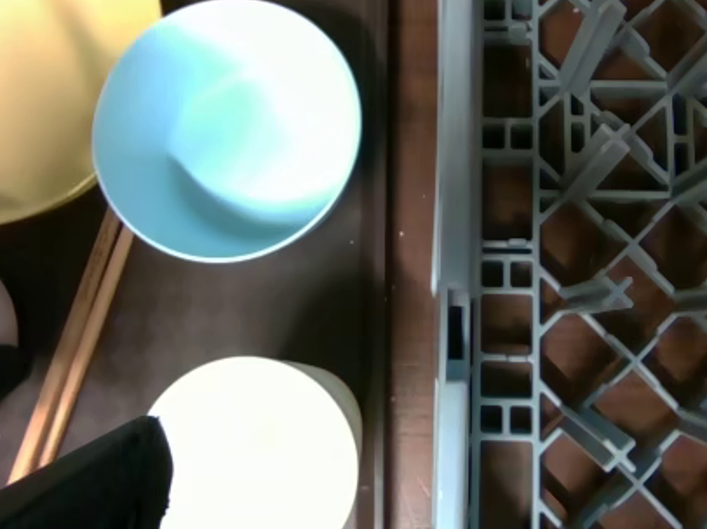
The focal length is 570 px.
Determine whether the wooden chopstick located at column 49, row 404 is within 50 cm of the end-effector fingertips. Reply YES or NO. YES
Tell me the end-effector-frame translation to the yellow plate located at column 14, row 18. 231 mm to the left, 63 mm up, 256 mm forward
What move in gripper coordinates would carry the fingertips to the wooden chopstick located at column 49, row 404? 192 mm to the left, 110 mm down, 148 mm forward
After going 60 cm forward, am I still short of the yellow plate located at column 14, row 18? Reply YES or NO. NO
